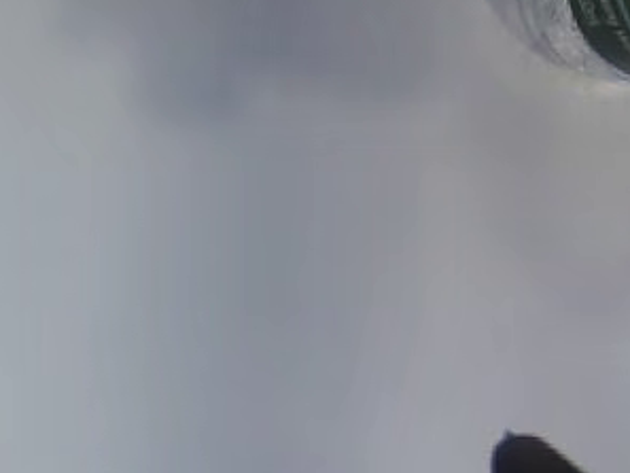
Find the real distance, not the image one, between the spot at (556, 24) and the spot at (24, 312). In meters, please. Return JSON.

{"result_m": 0.157}

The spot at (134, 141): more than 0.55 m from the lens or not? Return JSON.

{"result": false}

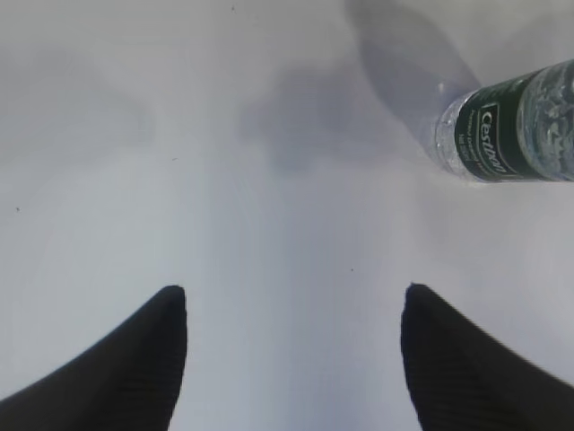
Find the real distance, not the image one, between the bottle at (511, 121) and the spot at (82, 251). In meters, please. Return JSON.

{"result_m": 0.243}

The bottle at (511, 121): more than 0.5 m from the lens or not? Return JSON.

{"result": false}

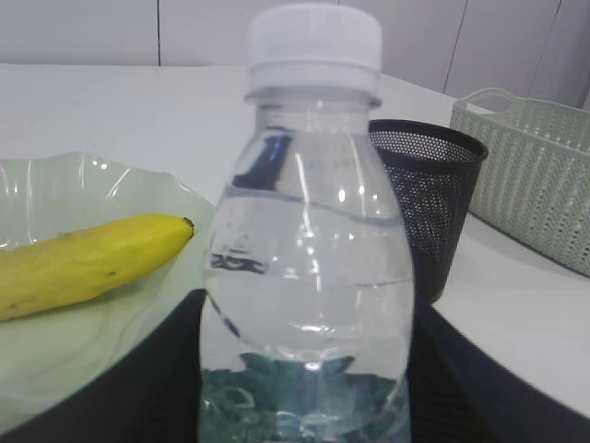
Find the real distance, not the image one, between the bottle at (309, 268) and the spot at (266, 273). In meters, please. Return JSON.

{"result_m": 0.009}

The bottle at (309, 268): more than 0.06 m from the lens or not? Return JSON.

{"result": true}

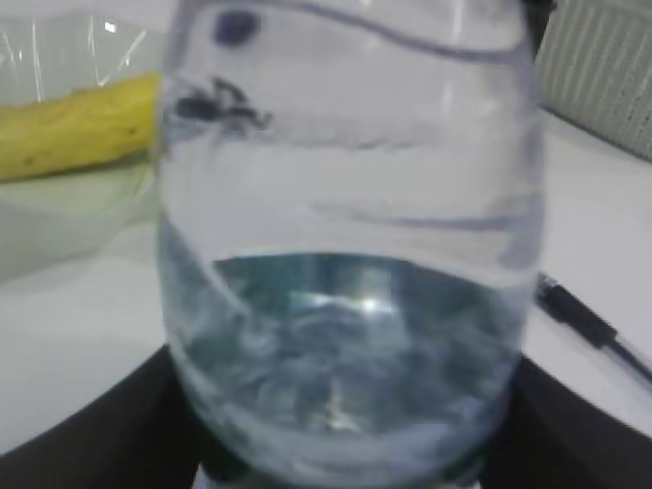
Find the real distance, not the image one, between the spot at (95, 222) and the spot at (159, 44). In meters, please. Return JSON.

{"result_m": 0.176}

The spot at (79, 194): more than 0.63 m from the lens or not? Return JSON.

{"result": false}

